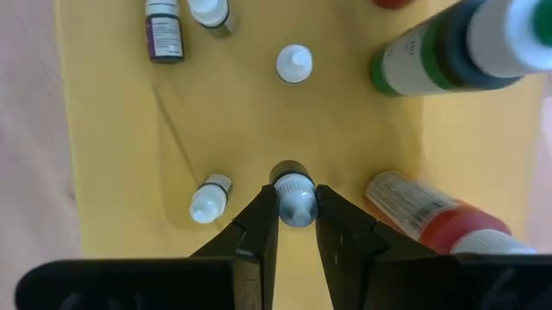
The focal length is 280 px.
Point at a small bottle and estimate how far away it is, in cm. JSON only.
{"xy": [164, 34], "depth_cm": 14.9}
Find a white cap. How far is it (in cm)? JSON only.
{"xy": [294, 61], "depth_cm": 13.0}
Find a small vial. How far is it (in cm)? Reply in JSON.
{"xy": [221, 27], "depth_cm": 14.9}
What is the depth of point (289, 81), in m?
0.140
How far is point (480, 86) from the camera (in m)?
0.098
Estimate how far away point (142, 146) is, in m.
0.178
